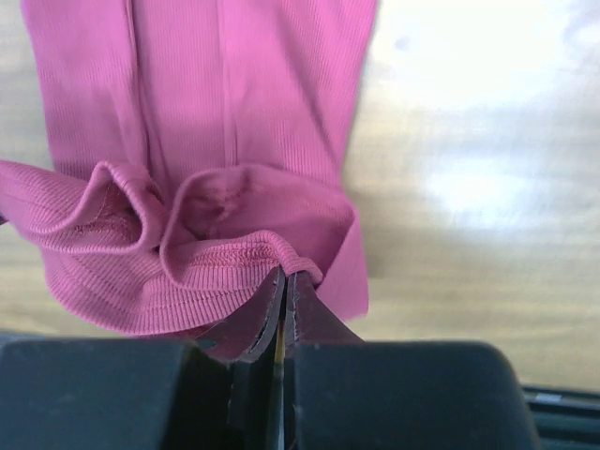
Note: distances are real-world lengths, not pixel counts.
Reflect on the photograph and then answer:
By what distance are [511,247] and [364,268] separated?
79 mm

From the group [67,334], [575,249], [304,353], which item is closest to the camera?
[304,353]

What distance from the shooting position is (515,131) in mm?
177

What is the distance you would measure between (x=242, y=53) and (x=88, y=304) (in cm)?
13.1

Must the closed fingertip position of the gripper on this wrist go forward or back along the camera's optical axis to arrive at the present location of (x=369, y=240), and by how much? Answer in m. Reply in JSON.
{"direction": "forward", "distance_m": 0.058}

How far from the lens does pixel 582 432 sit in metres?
0.227

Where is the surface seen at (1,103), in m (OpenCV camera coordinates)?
(-0.179, -0.074, 0.219)

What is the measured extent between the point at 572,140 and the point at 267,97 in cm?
14.7

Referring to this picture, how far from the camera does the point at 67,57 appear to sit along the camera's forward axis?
0.191m

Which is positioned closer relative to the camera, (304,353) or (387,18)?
(304,353)

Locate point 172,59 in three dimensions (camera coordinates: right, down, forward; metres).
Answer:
(-0.066, -0.085, 0.186)

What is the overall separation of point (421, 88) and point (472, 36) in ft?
0.100

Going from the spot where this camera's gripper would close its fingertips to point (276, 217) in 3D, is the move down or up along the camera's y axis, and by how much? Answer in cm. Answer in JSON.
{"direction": "up", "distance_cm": 2.4}

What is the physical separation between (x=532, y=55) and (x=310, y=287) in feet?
0.488

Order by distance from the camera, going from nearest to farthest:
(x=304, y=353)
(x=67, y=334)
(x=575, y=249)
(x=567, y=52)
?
(x=304, y=353), (x=567, y=52), (x=575, y=249), (x=67, y=334)

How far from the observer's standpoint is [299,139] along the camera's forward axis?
18.2cm

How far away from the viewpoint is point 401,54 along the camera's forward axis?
17.5 centimetres

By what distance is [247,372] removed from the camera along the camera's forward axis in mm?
46

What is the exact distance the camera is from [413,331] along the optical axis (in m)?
0.221

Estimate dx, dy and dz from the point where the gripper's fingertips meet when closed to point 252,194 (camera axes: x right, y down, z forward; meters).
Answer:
(-0.020, -0.036, 0.044)

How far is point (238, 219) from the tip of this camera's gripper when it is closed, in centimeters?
5.9

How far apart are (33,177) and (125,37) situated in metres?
0.086

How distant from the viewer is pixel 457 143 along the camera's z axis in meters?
0.184

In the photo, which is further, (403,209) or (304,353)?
(403,209)

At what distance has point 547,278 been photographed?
0.648 ft

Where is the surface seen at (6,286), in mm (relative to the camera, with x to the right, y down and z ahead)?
(-214, 43, 265)
